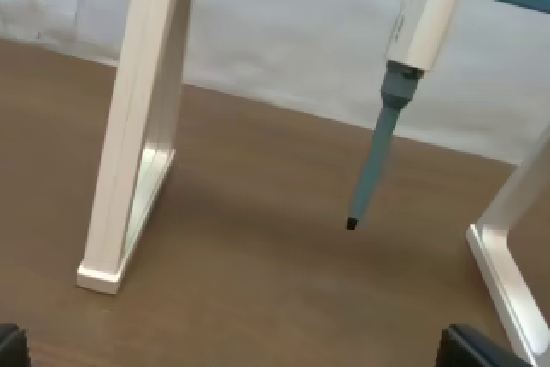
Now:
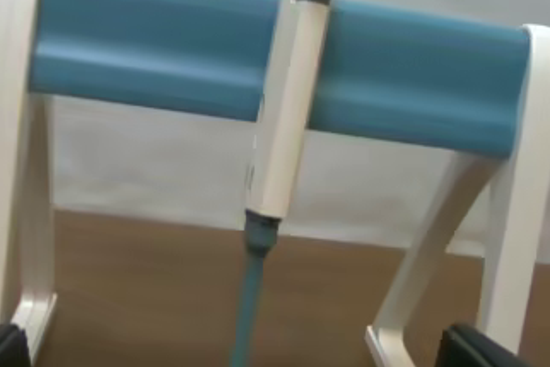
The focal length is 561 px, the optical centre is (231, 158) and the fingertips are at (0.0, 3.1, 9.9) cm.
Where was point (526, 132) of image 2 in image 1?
out of view
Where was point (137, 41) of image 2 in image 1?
out of view
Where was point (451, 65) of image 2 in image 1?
out of view
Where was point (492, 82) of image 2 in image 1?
out of view
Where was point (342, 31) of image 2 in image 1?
out of view
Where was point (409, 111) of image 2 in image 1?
out of view
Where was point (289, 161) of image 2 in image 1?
[442, 16]
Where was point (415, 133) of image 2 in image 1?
out of view
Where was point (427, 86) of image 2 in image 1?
out of view
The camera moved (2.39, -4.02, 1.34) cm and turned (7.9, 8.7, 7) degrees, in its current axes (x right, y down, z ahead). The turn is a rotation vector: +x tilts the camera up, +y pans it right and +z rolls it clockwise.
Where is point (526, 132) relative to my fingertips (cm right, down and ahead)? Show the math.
Match in image 1: out of view, so can't triangulate
Depth ≈ 29.2 cm
Right of the camera ≈ 15.5 cm
Down from the camera ≈ -1.4 cm
From the fingertips = (right, down, depth) - fingertips = (15.5, -1.4, 29.2) - (0.0, 3.1, 9.9) = (15.5, -4.5, 19.3) cm
Is that point where the fingertips would close? no
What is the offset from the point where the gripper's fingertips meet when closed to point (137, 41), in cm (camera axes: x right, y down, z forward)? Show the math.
Match in image 1: out of view, so can't triangulate
Depth ≈ 28.7 cm
Right of the camera = (x - centre x) * depth / focal length = (137 - 231) * 28.7 / 561 = -4.8 cm
Down from the camera = (y - centre y) * depth / focal length = (41 - 158) * 28.7 / 561 = -6.0 cm
From the fingertips = (right, down, depth) - fingertips = (-4.8, -6.0, 28.7) - (0.0, 3.1, 9.9) = (-4.8, -9.1, 18.8) cm
Is that point where the fingertips would close? no
